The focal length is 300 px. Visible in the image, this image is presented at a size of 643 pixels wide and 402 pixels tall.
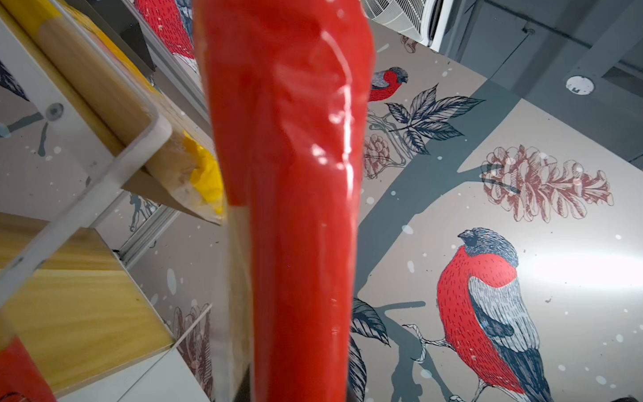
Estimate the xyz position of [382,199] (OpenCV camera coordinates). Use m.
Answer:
(0.140, -0.005, 0.732)

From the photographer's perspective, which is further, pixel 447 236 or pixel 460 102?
pixel 460 102

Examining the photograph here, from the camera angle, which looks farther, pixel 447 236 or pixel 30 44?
pixel 447 236

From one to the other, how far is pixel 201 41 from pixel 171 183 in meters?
0.086

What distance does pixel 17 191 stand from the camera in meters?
0.495

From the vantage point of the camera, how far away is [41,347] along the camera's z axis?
0.218 meters

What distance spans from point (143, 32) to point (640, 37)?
236.7 centimetres

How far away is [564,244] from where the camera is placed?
0.663 meters

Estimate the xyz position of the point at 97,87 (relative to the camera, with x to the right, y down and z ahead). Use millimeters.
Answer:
(-107, -51, 132)

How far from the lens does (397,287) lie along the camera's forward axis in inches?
26.80

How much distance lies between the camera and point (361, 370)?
2.143 ft

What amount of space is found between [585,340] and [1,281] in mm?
834

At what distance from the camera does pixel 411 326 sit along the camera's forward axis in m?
0.659

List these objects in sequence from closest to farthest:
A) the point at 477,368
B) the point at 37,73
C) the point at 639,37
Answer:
the point at 37,73 → the point at 477,368 → the point at 639,37

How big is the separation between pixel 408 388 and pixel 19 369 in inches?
25.30

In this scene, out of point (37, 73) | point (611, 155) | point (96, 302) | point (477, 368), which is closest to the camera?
point (37, 73)

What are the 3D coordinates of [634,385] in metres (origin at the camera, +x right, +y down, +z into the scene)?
(0.554, 0.308, 0.600)

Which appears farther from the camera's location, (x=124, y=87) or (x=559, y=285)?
(x=559, y=285)

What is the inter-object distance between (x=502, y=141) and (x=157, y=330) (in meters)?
0.767

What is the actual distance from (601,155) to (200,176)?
33.67 inches

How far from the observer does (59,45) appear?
0.455ft

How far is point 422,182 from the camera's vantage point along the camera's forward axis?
728 mm

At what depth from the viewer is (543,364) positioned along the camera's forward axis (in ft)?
2.037
